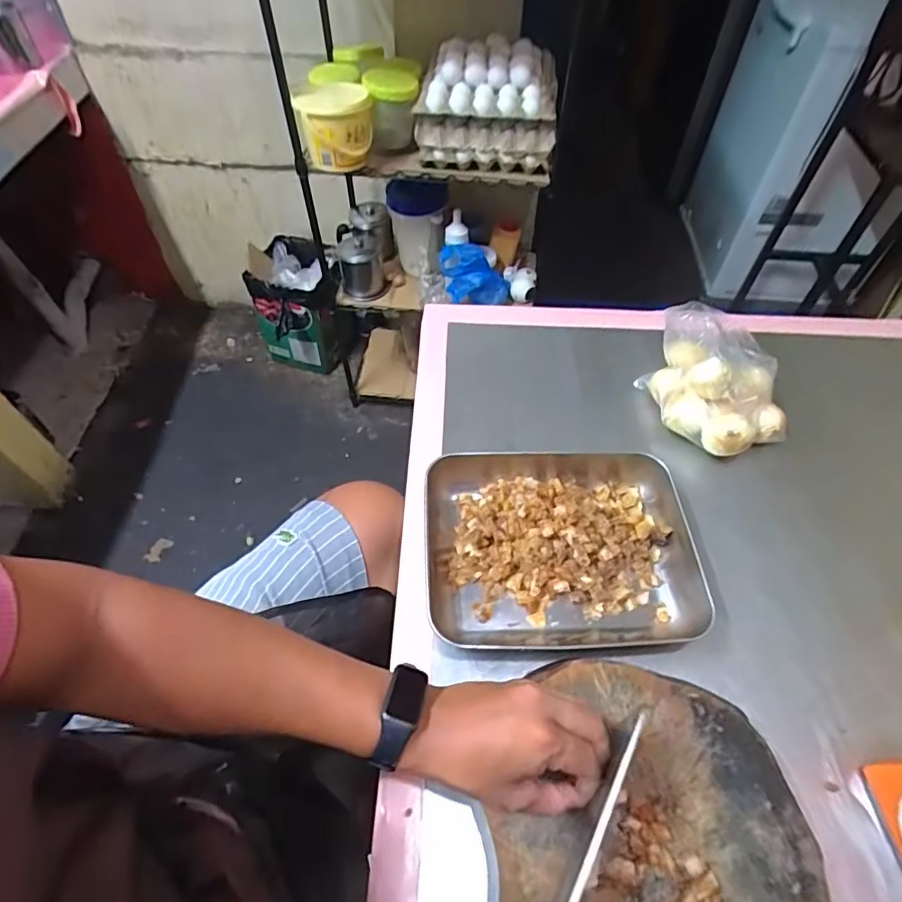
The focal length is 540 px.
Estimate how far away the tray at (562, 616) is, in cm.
53.2
